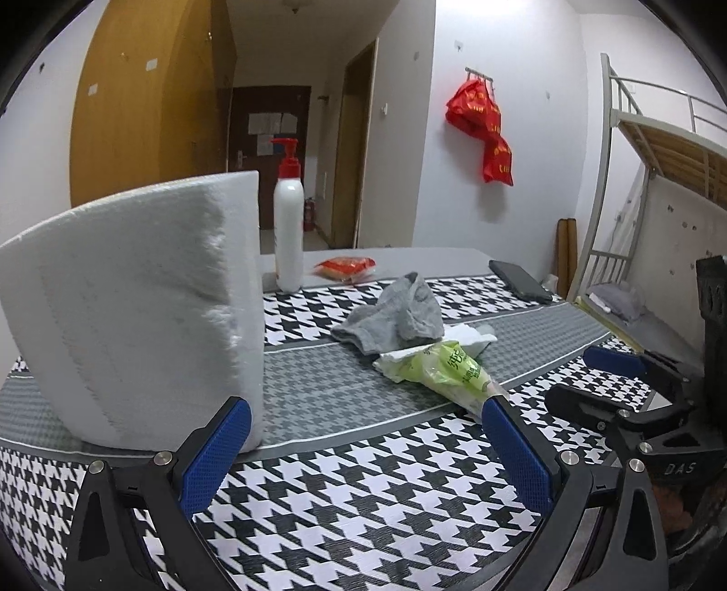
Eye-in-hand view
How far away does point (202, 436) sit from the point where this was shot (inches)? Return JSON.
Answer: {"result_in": 3.0}
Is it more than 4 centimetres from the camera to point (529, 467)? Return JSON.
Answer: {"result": true}
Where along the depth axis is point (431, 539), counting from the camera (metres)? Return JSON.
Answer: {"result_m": 0.117}
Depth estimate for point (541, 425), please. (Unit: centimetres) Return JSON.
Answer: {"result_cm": 19.0}
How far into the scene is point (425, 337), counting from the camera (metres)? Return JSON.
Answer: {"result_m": 0.243}
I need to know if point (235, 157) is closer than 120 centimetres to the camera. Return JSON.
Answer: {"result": false}
